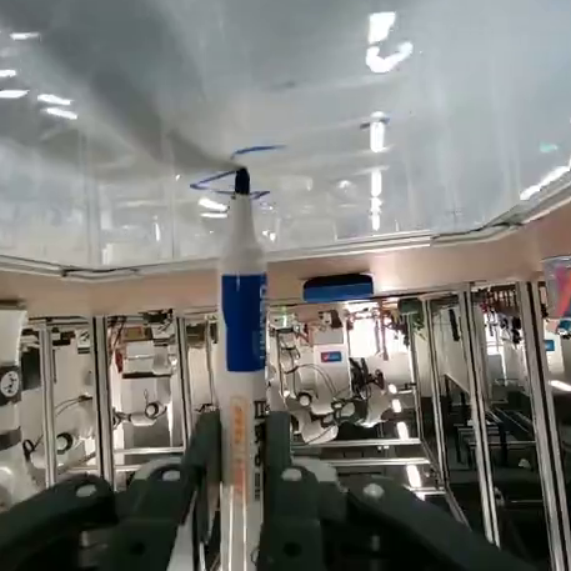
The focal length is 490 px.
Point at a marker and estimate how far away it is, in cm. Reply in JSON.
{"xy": [243, 268], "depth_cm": 13.5}
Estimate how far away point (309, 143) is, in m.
0.126
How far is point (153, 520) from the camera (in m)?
0.087
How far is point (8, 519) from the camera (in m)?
0.093
